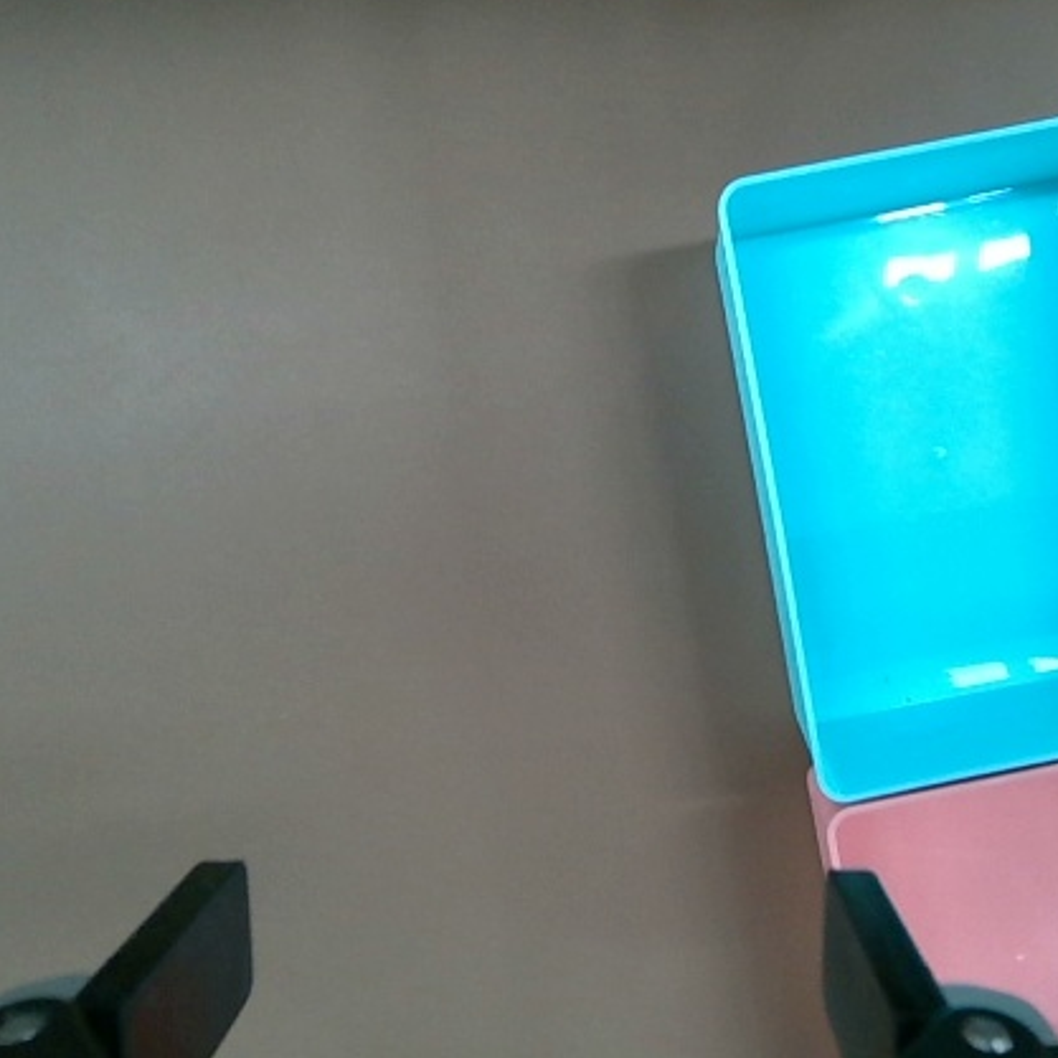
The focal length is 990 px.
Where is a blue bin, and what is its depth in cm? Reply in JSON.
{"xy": [978, 320], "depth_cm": 58.3}
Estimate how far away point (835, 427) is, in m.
0.589
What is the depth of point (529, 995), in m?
0.623
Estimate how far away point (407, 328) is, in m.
0.579
